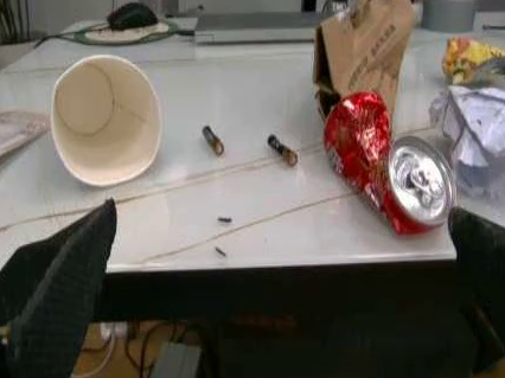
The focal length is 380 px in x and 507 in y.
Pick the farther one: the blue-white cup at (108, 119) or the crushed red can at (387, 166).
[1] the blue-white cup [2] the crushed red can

1

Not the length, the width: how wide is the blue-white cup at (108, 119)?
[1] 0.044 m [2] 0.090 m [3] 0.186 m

2

